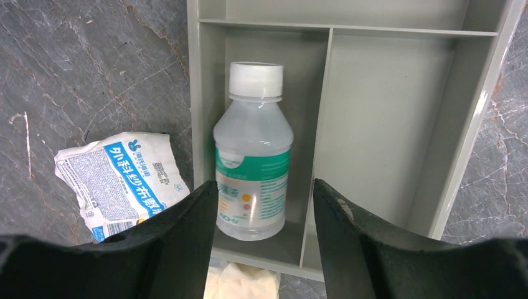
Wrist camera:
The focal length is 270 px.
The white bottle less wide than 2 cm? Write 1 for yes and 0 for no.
0
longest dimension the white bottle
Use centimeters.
9.7
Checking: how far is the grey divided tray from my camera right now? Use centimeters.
14.9
